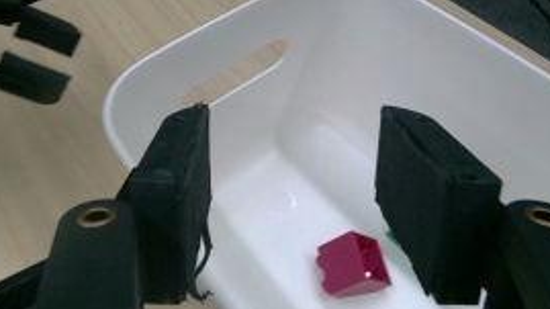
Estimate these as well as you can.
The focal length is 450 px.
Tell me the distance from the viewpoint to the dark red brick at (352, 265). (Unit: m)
Approximately 0.274m

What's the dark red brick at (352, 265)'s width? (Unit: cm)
Approximately 3.8cm

